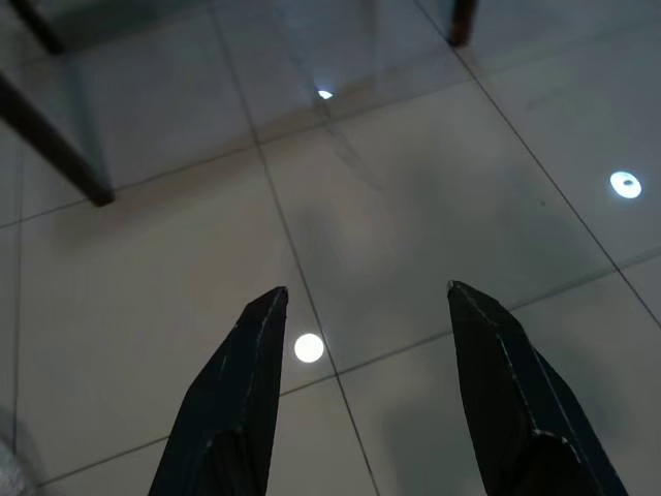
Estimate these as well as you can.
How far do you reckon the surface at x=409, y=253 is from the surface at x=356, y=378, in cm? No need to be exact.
roughly 25 cm
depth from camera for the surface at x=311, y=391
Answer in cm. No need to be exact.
Looks like 75 cm.
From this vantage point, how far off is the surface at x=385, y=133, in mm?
About 947 mm from the camera.
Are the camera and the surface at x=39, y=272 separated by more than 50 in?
nope
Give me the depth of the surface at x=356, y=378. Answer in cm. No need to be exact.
The camera is 76 cm from the surface at x=356, y=378.
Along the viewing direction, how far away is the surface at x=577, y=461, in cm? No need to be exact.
I'd say 6 cm.
